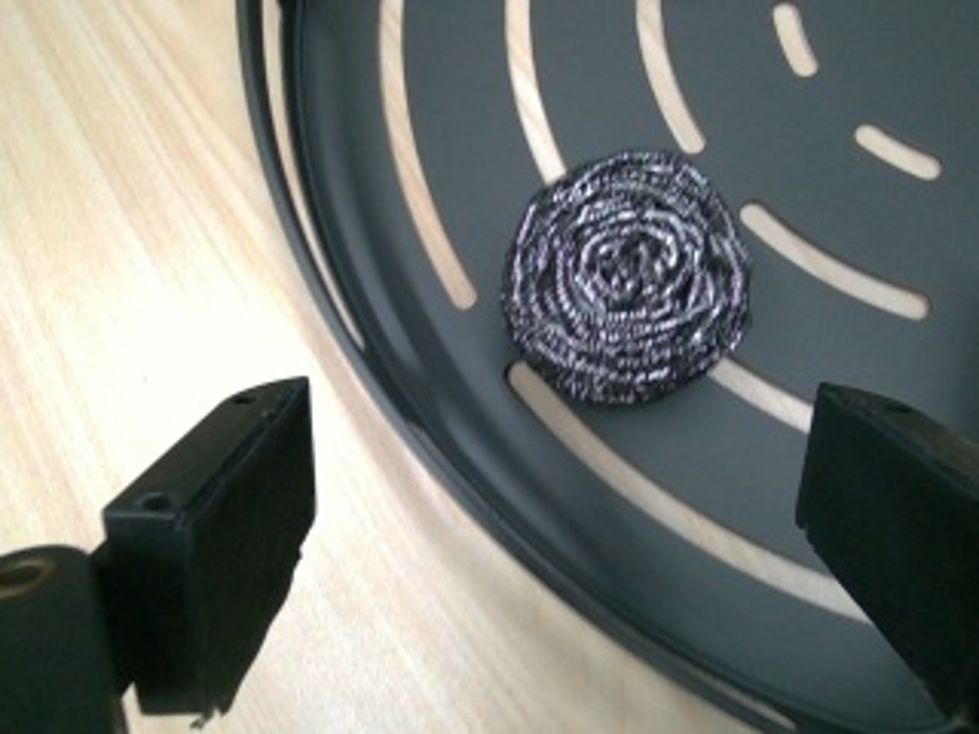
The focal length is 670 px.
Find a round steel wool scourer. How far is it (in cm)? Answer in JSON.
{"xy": [625, 285], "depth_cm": 14.7}
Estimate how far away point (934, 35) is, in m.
0.191
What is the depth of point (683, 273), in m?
0.147
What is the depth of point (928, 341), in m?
0.178
